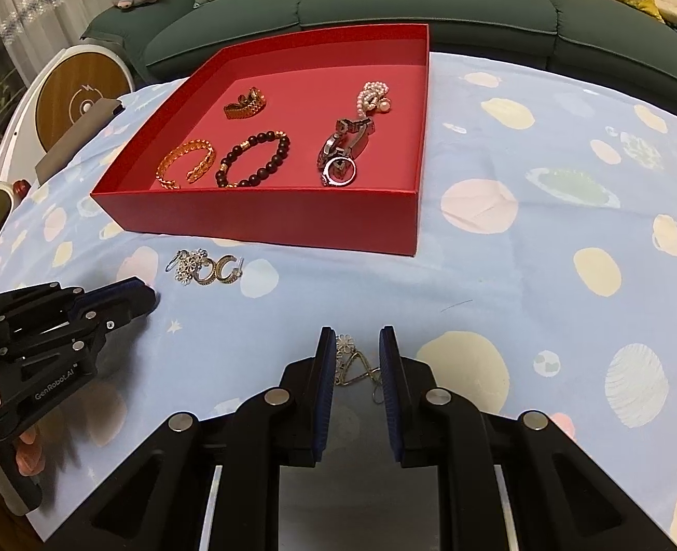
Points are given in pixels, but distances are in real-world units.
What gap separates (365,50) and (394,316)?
277mm

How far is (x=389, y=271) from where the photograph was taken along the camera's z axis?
6.55 inches

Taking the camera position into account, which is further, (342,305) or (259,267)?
(259,267)

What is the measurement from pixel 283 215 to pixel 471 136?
15.3cm

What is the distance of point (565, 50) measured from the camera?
49.9 centimetres

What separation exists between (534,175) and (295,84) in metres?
0.249

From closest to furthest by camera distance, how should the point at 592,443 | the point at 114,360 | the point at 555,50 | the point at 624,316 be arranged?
the point at 592,443 → the point at 624,316 → the point at 114,360 → the point at 555,50

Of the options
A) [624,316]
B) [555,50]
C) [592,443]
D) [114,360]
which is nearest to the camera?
[592,443]

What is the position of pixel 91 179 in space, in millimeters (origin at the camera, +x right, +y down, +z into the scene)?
(-318, -113, 303)

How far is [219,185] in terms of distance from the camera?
0.224m

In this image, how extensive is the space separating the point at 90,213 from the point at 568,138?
462 millimetres

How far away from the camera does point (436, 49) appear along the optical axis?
0.661 meters

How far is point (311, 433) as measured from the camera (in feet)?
0.234

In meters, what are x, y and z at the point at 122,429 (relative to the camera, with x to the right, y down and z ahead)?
(-0.133, 0.097, 0.147)

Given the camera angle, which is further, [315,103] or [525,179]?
[315,103]

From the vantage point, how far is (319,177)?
207mm

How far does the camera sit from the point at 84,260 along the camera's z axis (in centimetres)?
22.9

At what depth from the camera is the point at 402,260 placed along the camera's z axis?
0.551 ft

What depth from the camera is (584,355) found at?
120 millimetres

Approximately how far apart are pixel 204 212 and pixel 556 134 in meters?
0.265

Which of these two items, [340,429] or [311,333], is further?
[311,333]

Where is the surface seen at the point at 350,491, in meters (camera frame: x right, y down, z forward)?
(0.004, 0.095, 0.117)

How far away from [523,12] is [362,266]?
2.690 feet
